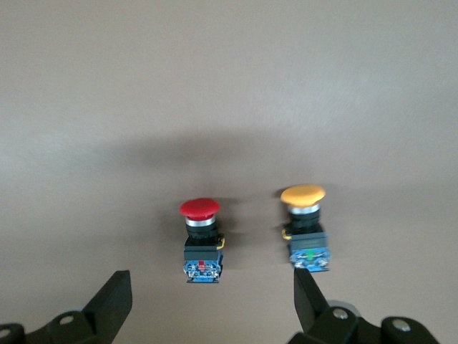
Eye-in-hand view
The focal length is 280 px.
Query: Passing an item from the spot of the yellow-capped button at [299, 196] to the spot of the red button at [199, 209], which image direction does it move: left or right?
Result: left
Query: If the yellow-capped button at [299, 196] were in the middle of the frame, which direction, right or left, would the camera turn to put the red button at [199, 209] there instead?
Result: left
